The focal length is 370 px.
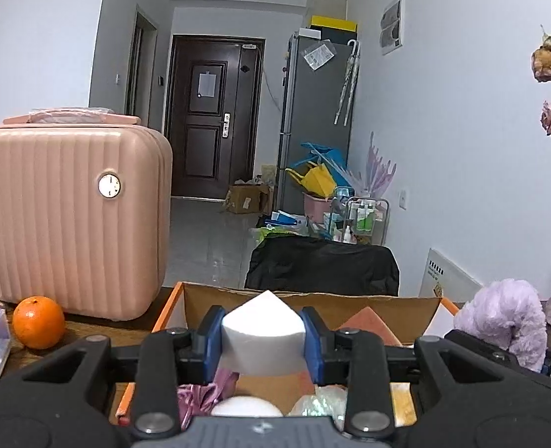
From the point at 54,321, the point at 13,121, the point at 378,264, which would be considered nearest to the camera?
the point at 54,321

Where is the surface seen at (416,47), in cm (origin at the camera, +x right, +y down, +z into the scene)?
(74.0, -91.5, 166.6)

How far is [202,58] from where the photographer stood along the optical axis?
14.063 feet

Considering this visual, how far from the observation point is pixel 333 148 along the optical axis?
2.641 m

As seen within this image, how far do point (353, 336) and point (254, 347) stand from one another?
38 mm

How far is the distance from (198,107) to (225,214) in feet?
4.776

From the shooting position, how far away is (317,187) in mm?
2585

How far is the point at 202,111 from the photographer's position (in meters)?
4.465

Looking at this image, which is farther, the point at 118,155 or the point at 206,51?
the point at 206,51

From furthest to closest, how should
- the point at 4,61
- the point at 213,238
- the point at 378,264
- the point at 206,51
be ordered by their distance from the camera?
the point at 206,51
the point at 213,238
the point at 4,61
the point at 378,264

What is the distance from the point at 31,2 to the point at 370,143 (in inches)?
109.93

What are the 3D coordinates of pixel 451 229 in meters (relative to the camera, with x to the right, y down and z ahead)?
(0.688, 0.020, 1.331)

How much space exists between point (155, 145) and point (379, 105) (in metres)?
2.131

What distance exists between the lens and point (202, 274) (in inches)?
99.82

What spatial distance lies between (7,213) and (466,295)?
1295 millimetres

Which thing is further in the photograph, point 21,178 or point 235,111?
point 235,111

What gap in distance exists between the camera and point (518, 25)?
0.860m

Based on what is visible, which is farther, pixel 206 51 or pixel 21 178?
pixel 206 51

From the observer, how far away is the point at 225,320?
132 millimetres

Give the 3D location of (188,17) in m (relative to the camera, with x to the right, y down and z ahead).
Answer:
(-1.085, -2.604, 4.052)

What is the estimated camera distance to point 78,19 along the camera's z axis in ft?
6.878

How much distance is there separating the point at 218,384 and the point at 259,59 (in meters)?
4.626

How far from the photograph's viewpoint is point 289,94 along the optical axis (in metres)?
2.814
